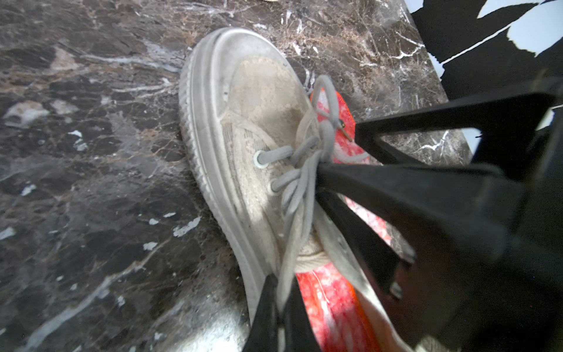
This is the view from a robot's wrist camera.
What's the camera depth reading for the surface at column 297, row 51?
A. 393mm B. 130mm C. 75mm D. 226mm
D
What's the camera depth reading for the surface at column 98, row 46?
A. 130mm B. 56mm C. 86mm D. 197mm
A
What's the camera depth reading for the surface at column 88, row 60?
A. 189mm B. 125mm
B
